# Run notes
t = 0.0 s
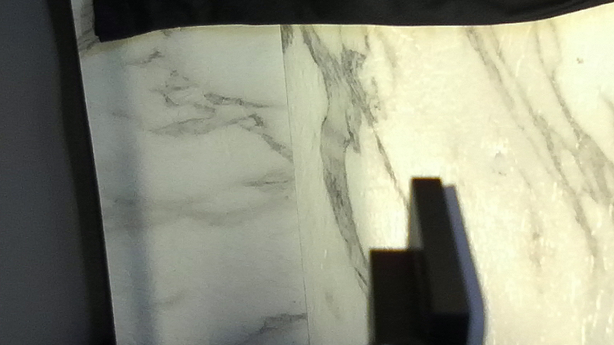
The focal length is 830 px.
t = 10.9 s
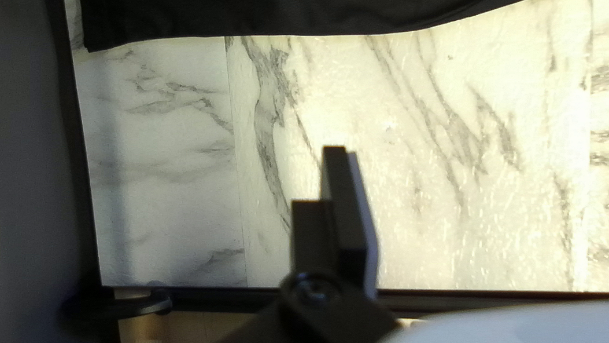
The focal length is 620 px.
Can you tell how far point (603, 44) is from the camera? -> 51.5 cm.
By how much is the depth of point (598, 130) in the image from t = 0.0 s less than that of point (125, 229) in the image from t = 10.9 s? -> 9.3 cm.
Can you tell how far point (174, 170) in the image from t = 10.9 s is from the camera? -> 60.0 cm.
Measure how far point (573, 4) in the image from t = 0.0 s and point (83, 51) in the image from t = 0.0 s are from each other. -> 34.5 cm.
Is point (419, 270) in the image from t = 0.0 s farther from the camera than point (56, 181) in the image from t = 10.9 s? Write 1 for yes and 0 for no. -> 0
